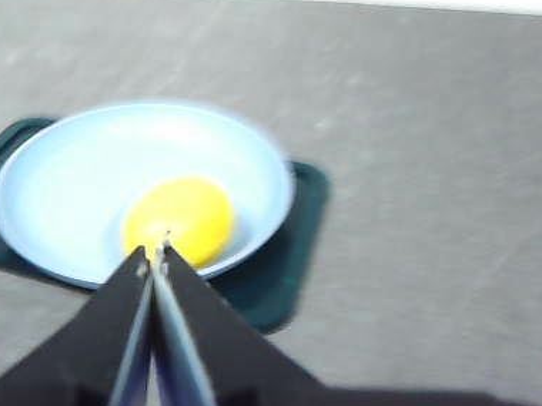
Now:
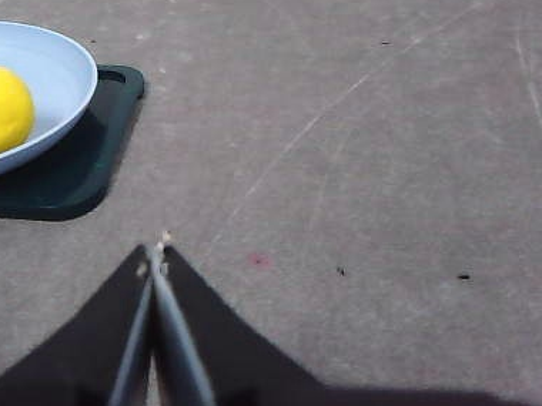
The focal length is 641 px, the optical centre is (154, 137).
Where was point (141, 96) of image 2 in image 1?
[323, 200]
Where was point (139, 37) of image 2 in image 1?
[318, 126]
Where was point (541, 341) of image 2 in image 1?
out of view
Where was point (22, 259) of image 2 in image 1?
hidden
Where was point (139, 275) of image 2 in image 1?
on the gripper
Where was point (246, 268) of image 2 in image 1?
out of view
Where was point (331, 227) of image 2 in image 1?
[524, 389]
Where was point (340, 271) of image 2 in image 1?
out of view
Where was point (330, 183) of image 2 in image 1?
[523, 335]
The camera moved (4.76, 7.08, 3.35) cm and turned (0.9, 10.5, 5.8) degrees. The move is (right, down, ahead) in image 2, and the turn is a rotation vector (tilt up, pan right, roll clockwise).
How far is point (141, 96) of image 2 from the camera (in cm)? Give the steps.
Match in image 1: (323, 200)
Lens distortion: small
Without the rotation = (323, 200) rotated by (-0.9, -10.5, -5.8) degrees = (208, 197)
Parallax in y = 197 − 96 = 101 px
Pixels from centre = 197 − 137 = 60 px
Depth = (focal length × move down − pixels from centre × move ahead) / parallax = (641 × 7.08 − 60 × 3.35) / 101 = (4538.28 − 201) / 101 = 4337.28 / 101 = 42.9 cm
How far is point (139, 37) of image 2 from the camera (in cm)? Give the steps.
Match in image 1: (318, 126)
Lens distortion: small
Without the rotation = (318, 126) rotated by (-0.9, -10.5, -5.8) degrees = (196, 126)
Parallax in y = 126 − 37 = 89 px
Pixels from centre = 126 − 137 = -11 px
Depth = (focal length × move down − pixels from centre × move ahead) / parallax = (641 × 7.08 − (-11) × 3.35) / 89 = (4538.28 − (-36.85)) / 89 = 4575.13 / 89 = 51.4 cm
